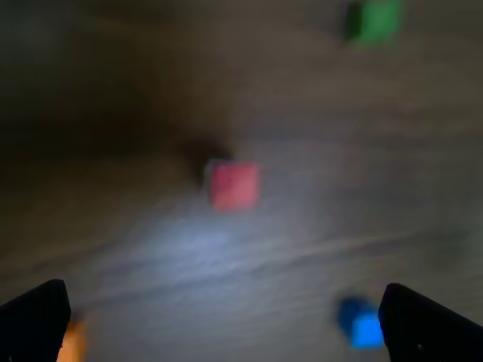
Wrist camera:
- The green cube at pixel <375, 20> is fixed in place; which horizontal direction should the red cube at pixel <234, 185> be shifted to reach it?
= right
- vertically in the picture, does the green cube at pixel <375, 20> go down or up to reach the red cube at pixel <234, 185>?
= down
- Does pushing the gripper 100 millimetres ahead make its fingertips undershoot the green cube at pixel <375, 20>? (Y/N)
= Y
